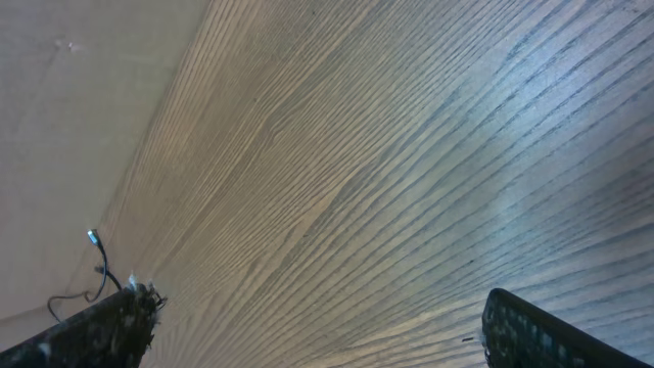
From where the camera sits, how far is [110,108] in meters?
0.420

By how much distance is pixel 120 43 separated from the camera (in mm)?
353

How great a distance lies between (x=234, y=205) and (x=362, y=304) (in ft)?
0.593

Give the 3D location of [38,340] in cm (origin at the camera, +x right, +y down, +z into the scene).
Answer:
(-5.4, 3.0, 6.2)

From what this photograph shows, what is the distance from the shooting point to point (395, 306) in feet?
0.883

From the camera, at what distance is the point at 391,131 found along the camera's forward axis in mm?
252

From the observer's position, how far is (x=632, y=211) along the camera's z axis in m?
0.175

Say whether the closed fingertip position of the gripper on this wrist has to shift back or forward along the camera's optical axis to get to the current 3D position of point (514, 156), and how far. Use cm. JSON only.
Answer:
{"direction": "forward", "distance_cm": 11.0}

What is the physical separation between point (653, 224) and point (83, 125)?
548 mm

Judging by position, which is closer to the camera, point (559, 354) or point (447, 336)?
point (559, 354)

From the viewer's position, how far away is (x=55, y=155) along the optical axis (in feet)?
1.439

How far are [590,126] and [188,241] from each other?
43.9 centimetres

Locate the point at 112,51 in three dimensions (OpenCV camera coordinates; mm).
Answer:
(-229, -142, 356)

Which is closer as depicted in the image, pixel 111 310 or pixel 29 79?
pixel 111 310

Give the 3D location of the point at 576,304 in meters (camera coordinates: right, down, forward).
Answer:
(0.150, 0.073, 0.195)

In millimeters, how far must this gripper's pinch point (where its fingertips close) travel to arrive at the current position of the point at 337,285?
216

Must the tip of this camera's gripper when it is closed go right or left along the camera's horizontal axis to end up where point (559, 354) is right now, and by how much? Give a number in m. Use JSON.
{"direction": "right", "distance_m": 0.047}

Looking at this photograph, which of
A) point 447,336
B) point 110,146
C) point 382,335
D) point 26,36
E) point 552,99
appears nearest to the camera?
point 552,99

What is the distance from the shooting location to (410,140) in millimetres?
245

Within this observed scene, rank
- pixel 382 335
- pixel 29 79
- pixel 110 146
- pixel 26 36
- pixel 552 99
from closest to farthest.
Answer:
1. pixel 552 99
2. pixel 382 335
3. pixel 26 36
4. pixel 29 79
5. pixel 110 146

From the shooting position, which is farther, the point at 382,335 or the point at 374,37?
the point at 382,335

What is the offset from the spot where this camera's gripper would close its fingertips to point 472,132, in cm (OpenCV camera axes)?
(9.8, -6.8, 12.3)

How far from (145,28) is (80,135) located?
18.3 cm

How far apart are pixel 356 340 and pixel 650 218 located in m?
0.226

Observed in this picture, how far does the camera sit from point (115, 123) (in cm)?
44.5

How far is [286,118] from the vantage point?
314 millimetres

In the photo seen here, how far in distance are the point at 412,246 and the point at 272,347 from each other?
217 mm
